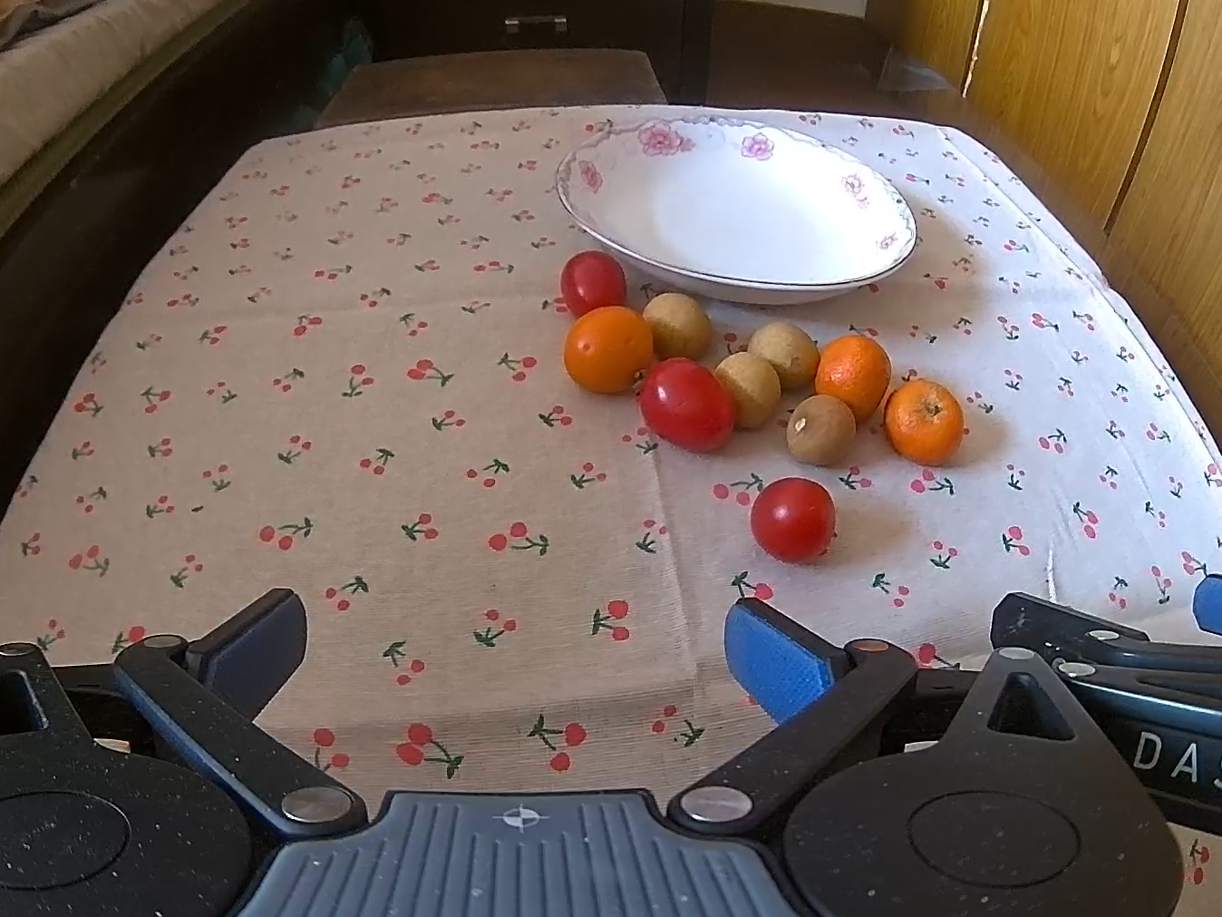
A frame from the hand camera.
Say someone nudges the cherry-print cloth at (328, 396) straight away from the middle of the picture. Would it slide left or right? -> Left.
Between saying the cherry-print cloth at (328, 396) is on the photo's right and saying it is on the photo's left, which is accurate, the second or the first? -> The second.
